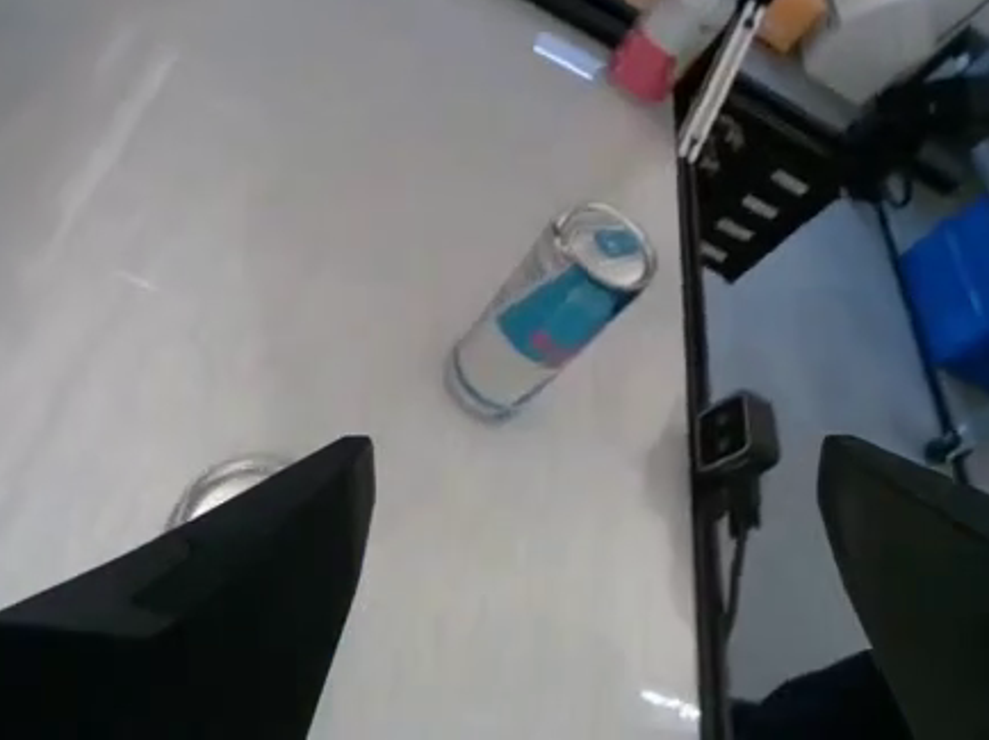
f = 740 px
the can @ column 589, row 269 distance from fingertips: 8.6 inches
